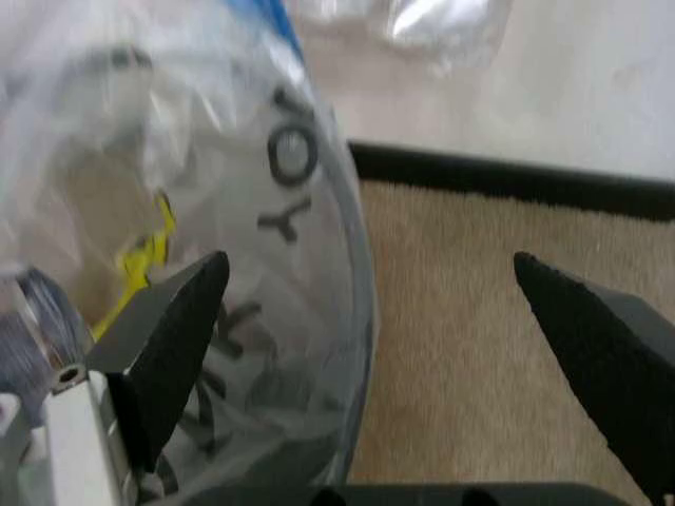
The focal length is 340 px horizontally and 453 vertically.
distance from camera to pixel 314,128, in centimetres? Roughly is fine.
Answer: It's roughly 17 cm from the lens.
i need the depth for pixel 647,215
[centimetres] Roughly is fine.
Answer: 45 cm from the camera.
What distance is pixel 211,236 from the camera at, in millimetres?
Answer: Roughly 171 mm.
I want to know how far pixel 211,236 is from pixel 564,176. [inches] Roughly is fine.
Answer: About 18 in, straight-line.
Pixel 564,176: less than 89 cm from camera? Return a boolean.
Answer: true
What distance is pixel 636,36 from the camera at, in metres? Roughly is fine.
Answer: Roughly 0.32 m.
